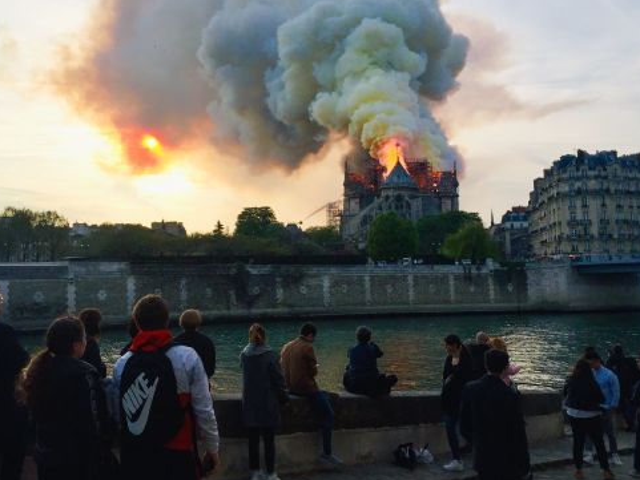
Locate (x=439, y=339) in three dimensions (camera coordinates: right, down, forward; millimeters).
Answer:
(6751, 5631, 43402)

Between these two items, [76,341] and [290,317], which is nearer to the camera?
[76,341]

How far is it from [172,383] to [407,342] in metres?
38.2

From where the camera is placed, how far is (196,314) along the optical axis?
7696mm

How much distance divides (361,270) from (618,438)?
57415 millimetres

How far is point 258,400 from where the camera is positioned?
7693 millimetres

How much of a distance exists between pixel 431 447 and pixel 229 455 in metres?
3.00

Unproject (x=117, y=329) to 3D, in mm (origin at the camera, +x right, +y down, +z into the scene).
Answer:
(-14750, 6506, 55715)

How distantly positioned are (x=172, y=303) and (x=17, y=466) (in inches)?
2248

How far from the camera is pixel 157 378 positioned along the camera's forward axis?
4.51 meters

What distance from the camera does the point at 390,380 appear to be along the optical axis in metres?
9.13

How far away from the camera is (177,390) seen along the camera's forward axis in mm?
4559

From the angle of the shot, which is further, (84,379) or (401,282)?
(401,282)

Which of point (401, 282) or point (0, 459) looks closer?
point (0, 459)

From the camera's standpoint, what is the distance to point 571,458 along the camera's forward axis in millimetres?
9852

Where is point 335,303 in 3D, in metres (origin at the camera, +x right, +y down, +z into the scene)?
(1.41, 5.65, 67.79)

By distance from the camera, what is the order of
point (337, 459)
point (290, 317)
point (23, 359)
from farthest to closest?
point (290, 317)
point (337, 459)
point (23, 359)

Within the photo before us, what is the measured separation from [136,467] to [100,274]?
5728 cm

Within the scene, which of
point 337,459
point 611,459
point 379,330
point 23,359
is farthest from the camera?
point 379,330

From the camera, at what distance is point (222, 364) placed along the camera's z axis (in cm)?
3234

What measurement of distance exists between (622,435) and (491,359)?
759 centimetres

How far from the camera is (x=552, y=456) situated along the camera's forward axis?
9.93 meters

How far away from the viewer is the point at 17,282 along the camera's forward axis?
2177 inches
